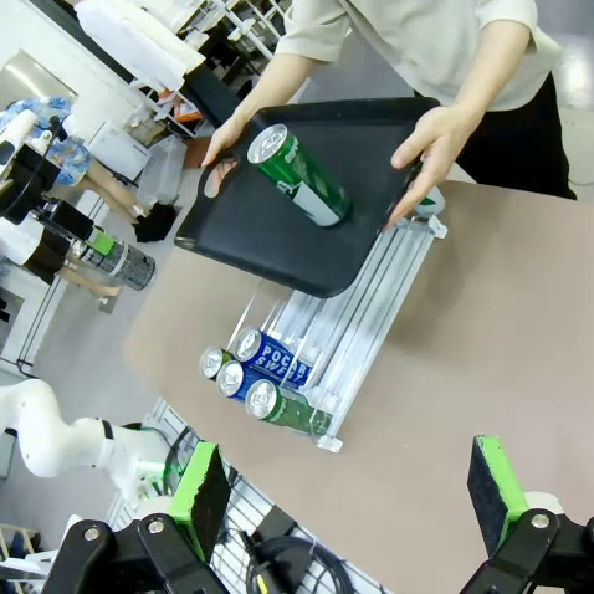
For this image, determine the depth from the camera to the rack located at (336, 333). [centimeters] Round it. 72 cm
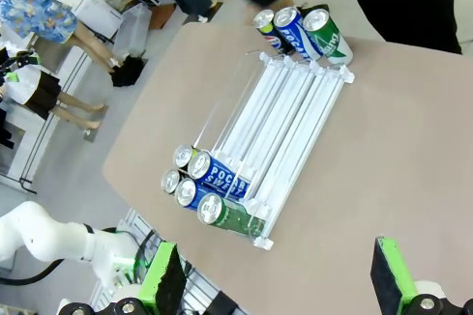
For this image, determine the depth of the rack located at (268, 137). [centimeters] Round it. 74 cm
